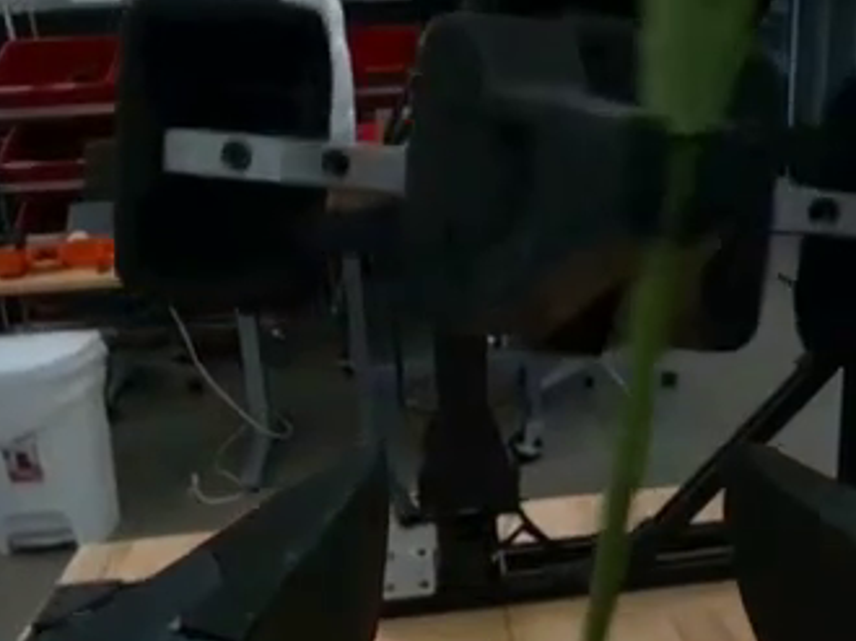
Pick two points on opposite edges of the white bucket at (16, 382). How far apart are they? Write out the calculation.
Real size ≈ 62.7 cm
Edges: (15, 335), (36, 547)
Size in pixels = √((36 − 15)² + (547 − 335)²) = 213 px
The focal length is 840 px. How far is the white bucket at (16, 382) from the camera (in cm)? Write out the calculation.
Depth = focal length × real size / size in pixels = 840 × 62.7 / 213 = 247.3 cm
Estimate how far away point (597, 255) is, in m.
0.105
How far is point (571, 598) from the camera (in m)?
0.753
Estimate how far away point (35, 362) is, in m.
2.284
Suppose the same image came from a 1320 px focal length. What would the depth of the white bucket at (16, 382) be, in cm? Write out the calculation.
Depth = focal length × real size / size in pixels = 1320 × 62.7 / 213 = 388.6 cm
